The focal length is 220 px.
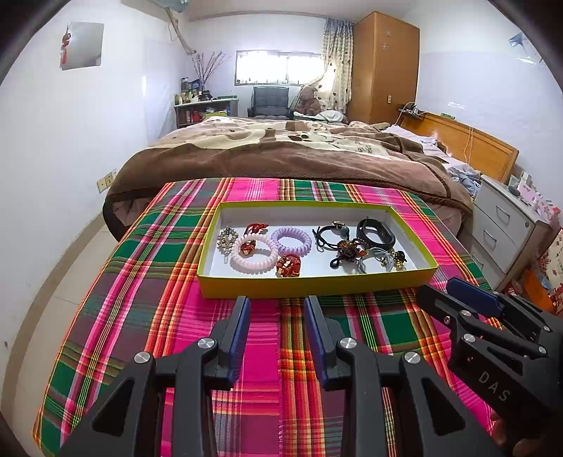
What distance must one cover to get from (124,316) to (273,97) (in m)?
2.90

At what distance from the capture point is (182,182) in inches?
17.19

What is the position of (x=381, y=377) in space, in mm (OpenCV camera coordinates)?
(38, 49, 62)

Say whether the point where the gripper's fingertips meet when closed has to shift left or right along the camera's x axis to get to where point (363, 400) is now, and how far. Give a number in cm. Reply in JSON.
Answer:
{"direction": "right", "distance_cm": 2.5}

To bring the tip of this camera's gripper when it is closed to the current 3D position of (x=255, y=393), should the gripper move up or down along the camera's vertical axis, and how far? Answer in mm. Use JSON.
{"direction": "down", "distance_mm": 83}

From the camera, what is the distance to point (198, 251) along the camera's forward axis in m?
0.27

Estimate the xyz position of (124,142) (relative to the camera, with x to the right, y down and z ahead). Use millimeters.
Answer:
(-1305, -878, 1328)

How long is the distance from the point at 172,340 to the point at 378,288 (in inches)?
8.79

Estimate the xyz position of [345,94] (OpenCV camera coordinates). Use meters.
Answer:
(0.875, -1.983, 2.232)

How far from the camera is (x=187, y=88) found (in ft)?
6.88

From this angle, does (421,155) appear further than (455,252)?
Yes

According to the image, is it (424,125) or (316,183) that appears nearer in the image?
(316,183)

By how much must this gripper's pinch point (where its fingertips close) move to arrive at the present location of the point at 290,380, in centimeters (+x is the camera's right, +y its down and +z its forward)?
(1.0, 7.6, 2.3)

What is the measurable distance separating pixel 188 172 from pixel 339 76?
2634mm

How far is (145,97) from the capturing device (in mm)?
1416

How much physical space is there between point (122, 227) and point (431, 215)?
1150mm

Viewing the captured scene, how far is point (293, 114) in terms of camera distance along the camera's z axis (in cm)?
224.6

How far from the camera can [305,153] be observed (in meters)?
0.84

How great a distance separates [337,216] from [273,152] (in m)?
0.60

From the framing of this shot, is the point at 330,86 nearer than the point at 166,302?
No

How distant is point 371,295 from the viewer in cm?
22.6

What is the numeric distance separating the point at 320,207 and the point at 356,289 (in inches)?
5.91

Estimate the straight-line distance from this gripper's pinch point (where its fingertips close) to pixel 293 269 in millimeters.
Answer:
114

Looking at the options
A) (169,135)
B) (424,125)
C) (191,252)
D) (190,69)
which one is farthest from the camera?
(190,69)

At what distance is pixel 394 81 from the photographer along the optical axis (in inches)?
60.46

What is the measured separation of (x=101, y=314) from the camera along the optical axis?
6.82 inches

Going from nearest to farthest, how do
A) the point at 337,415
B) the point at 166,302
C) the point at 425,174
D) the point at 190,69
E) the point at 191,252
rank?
the point at 337,415 < the point at 166,302 < the point at 191,252 < the point at 425,174 < the point at 190,69
